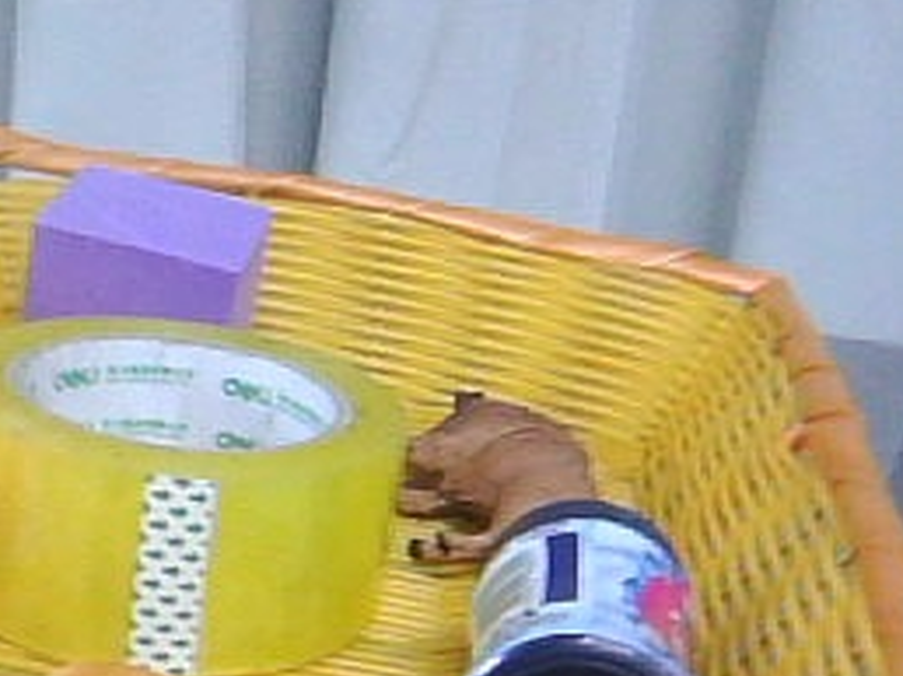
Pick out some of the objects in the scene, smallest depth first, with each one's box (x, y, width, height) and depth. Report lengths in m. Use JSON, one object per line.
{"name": "brown toy animal", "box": [399, 392, 199, 172], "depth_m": 0.466}
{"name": "purple block", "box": [24, 168, 246, 158], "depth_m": 0.477}

